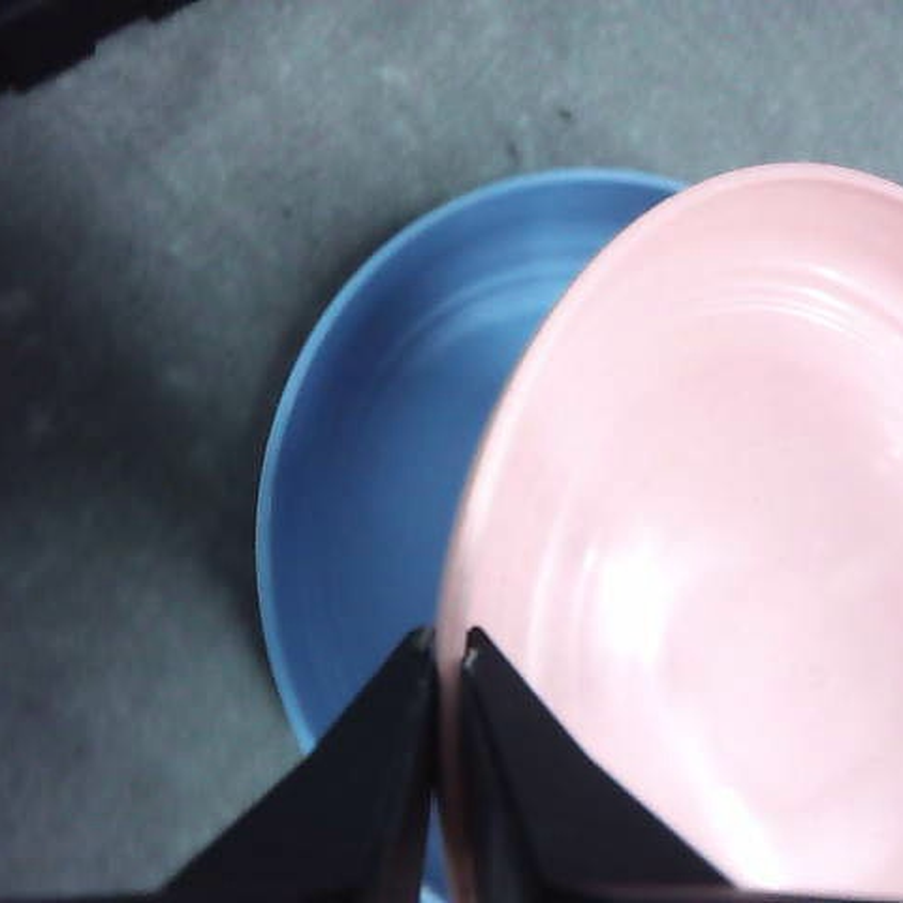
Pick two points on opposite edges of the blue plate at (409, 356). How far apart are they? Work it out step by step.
Real span ≈ 13.9 cm
Opposite edges: (269, 657), (545, 173)
Apparent span = √((545 - 269)² + (657 - 173)²) = 557 px
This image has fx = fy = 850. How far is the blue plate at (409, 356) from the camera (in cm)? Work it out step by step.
Distance = focal length · real span / apparent span = 850 · 13.9 / 557 = 21.2 cm
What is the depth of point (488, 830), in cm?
9.4
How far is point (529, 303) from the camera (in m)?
0.24
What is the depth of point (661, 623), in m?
0.14
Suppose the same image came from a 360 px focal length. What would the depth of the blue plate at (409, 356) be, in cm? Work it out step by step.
Distance = focal length · real span / apparent span = 360 · 13.9 / 557 = 9.0 cm
